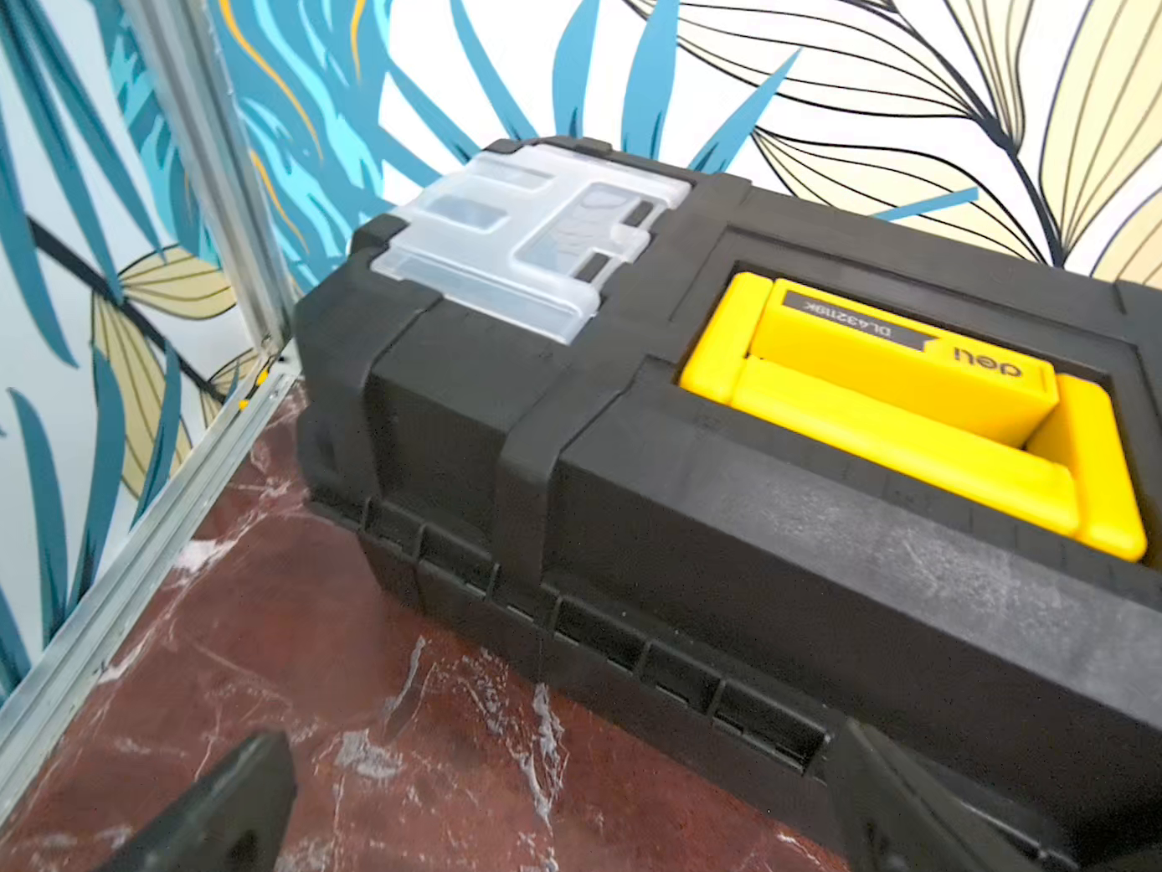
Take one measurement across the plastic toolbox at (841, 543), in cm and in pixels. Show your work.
True size ≈ 23.3 cm
Edges: (769, 812), (924, 234)
Size in the image = sqrt((924 - 769)^2 + (812 - 234)^2) = 598 px
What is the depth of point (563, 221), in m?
0.226
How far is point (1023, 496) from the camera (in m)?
0.147
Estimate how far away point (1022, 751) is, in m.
0.142
